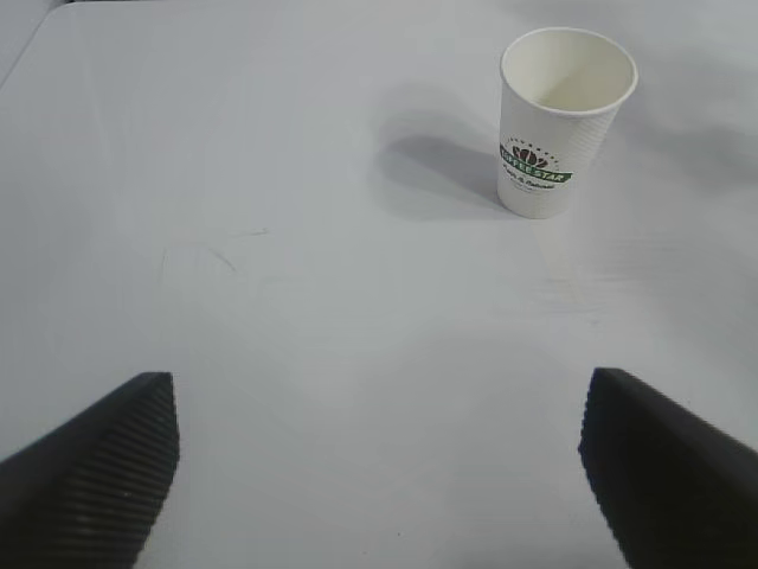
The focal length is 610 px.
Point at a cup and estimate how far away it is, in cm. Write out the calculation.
Pixel: (570, 77)
Edges: (498, 195), (591, 32)
Apparent span = √((591 - 498)² + (195 - 32)²) = 188 px
Real span ≈ 13.1 cm
Depth = focal length · real span / apparent span = 610 · 13.1 / 188 = 42.5 cm
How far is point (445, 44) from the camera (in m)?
0.61
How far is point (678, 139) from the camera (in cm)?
52.8
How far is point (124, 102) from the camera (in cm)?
57.1
